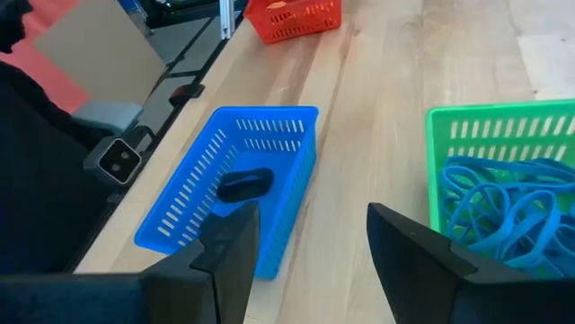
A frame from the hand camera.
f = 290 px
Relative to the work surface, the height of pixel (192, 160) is 5.1 centimetres.
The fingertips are 12.7 centimetres off the work surface.
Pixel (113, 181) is 2.3 centimetres above the work surface.
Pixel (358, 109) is 0.0 centimetres above the work surface.
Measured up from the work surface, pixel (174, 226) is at 3.2 centimetres.
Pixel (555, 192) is 3.4 centimetres above the work surface.
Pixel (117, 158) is 3.5 centimetres above the work surface.
